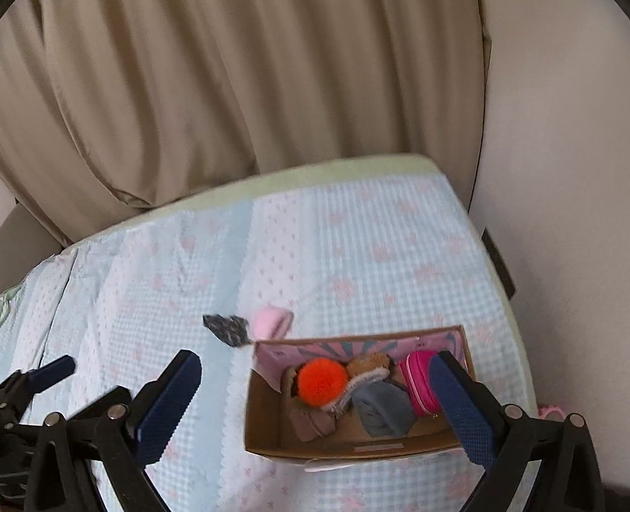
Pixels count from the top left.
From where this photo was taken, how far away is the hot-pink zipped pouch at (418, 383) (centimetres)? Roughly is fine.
32 cm, roughly.
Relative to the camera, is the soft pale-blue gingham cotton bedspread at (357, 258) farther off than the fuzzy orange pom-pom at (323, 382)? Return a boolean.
true
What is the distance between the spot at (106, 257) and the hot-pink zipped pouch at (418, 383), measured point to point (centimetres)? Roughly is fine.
Estimated: 104 cm.
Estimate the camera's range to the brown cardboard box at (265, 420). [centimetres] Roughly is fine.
34 cm, roughly.
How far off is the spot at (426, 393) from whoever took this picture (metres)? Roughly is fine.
The depth is 0.31 m.
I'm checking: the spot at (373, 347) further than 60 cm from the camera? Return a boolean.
false
